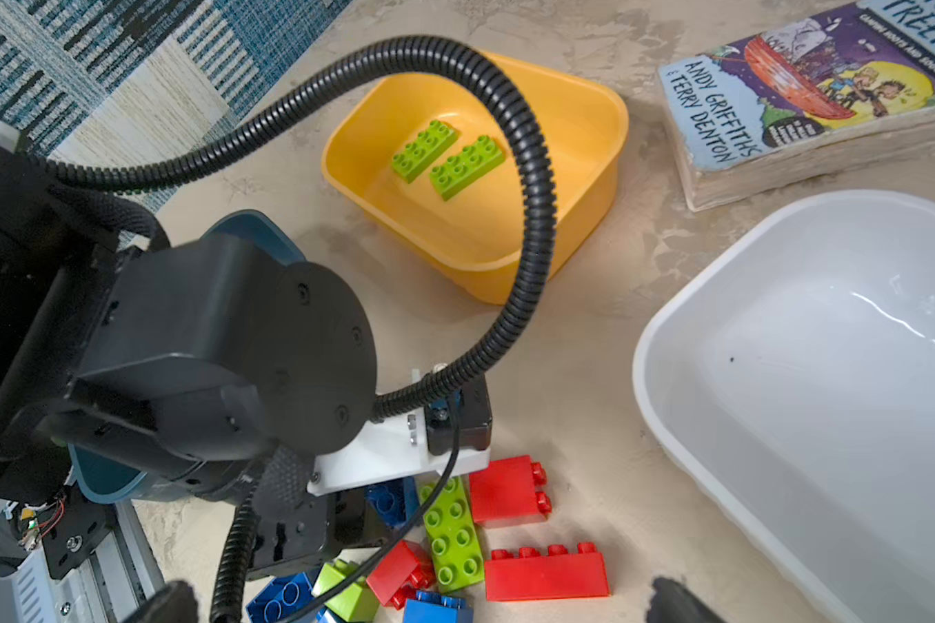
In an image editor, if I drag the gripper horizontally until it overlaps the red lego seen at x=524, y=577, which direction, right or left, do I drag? right
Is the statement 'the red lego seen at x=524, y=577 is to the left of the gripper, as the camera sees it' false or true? false
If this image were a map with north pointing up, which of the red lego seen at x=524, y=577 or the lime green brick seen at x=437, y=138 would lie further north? the lime green brick
